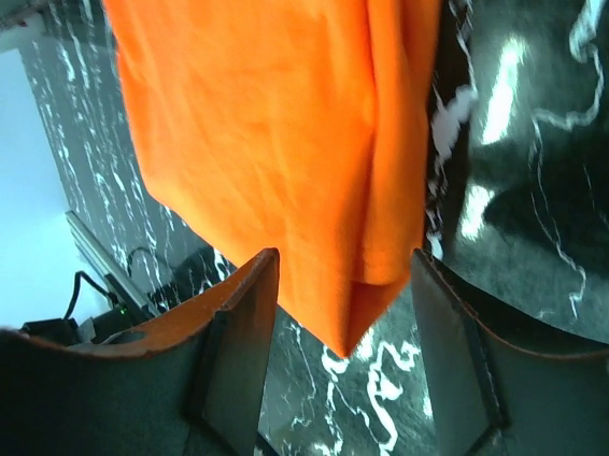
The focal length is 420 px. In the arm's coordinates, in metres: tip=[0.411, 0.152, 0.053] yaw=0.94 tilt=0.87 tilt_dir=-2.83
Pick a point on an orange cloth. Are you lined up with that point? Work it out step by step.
Orange cloth: pixel (275, 58)
Spot straight below the gripper: (375, 240)
Gap right in the image ≈ -0.056 m
Gap up in the image ≈ 0.063 m
Image right, in the arm's axes = (cos(yaw), sin(yaw)) = (cos(0.94), sin(0.94)) = (0.590, 0.808)
Image up, in the arm's axes = (-sin(yaw), cos(yaw)) = (-0.808, 0.590)
Move = gap right × image right + gap up × image up = -0.056 × (0.590, 0.808) + 0.063 × (-0.808, 0.590) = (-0.084, -0.008) m
Target = tip + move = (0.411, 0.152) + (-0.084, -0.008) = (0.327, 0.144) m
Distance to move = √((-0.084)² + (-0.008)²) = 0.084 m
Lined up (within 0.02 m)? 0.084 ≥ 0.02, so no
